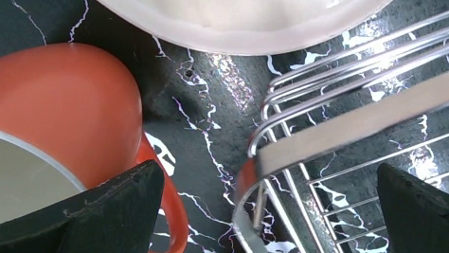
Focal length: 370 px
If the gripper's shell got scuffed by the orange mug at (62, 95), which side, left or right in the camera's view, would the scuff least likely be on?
right
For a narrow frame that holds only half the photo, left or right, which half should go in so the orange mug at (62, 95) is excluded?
right
